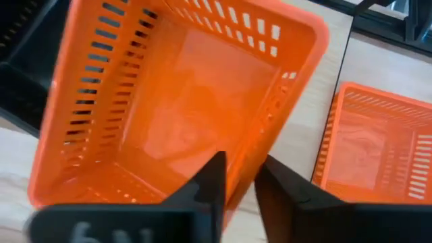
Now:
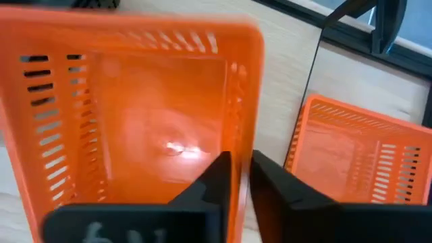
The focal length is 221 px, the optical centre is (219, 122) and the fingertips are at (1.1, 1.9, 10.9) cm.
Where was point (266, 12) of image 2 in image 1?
[298, 1]
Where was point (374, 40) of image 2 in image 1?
[408, 27]
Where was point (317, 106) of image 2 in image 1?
[351, 94]
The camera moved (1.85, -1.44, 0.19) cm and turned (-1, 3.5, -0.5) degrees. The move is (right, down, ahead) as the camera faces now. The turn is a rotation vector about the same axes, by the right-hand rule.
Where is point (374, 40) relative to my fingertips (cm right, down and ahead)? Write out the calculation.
Same point in image 1: (408, 27)
Lens distortion: small
With the camera's turn undone = (408, 27) rotated by (1, -3.5, 0.5) degrees = (388, 29)
Disparity in x = 388 − 374 = 14 px
Pixels from centre = 388 − 219 = 169 px
Depth = (focal length × move right − pixels from centre × move ahead) / disparity = (221 × 1.85 − 169 × 0.19) / 14 = (408.85 − 32.11) / 14 = 376.74 / 14 = 26.9 cm
Right of the camera ≈ 19.2 cm
Down from the camera ≈ -10.2 cm
Offset = (right, down, depth) − fingertips = (19.2, -10.2, 26.9) − (1.1, 1.9, 10.9) = (18.1, -12.1, 16.0) cm
If I closed now, would that point be between the fingertips? no
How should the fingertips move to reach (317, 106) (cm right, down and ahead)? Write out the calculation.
Same point in image 1: (351, 94)
Lens distortion: small
With the camera's turn undone = (351, 94) rotated by (1, -3.5, 0.5) degrees = (334, 92)
Disparity in x = 334 − 317 = 17 px
Pixels from centre = 334 − 219 = 115 px
Depth = (focal length × move right − pixels from centre × move ahead) / disparity = (221 × 1.85 − 115 × 0.19) / 17 = (408.85 − 21.85) / 17 = 387 / 17 = 22.8 cm
Right of the camera = (x − centre x) × depth / focal length = (317 − 219) × 22.8 / 221 = 10.1 cm
Down from the camera = (y − centre y) × depth / focal length = (106 − 122) × 22.8 / 221 = -1.7 cm
Offset = (right, down, depth) − fingertips = (10.1, -1.7, 22.8) − (1.1, 1.9, 10.9) = (9.0, -3.6, 11.9) cm
If I closed now, would that point be between the fingertips? no
